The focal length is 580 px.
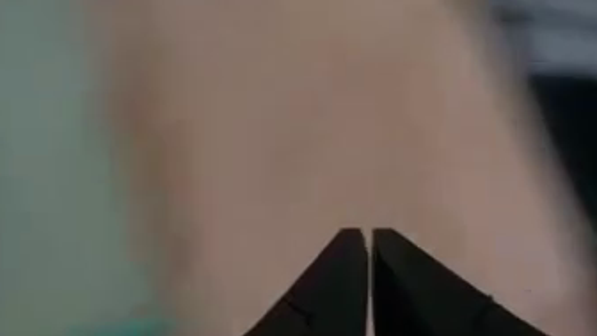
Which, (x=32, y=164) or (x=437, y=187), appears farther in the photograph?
(x=437, y=187)

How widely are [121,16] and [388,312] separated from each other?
0.149 m

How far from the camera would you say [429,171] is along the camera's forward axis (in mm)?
214

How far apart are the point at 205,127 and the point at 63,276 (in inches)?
2.49

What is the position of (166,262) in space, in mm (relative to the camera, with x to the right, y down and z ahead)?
(-36, 26, 159)

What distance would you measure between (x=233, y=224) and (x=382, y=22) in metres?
0.123

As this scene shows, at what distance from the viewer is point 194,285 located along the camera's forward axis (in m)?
0.159

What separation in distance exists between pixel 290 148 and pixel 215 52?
0.043 metres

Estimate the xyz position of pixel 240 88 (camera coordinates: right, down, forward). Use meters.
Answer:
(-0.020, -0.028, 0.199)

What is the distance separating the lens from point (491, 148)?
0.235 meters

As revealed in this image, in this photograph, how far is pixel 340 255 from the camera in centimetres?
9.0

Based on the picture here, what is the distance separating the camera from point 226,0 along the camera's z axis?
21.7 cm

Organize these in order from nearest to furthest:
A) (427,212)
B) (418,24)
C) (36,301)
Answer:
(36,301) → (427,212) → (418,24)

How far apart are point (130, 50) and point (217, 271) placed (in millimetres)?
78

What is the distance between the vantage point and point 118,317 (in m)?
0.147

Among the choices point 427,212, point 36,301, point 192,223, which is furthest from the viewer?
point 427,212

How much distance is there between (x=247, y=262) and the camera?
0.552ft

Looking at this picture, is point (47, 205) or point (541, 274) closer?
point (47, 205)

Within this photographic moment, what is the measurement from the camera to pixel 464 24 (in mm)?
271

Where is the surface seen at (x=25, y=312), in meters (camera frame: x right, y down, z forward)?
(-0.065, 0.034, 0.140)

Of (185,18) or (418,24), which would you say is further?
(418,24)

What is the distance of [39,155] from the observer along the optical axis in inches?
6.29

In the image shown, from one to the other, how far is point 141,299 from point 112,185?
0.034 meters
